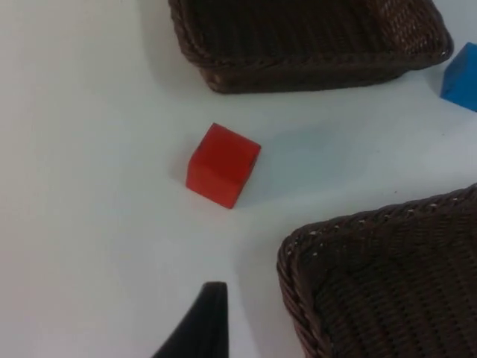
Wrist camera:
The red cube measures 51 millimetres across.
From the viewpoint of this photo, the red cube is 393 millimetres away.
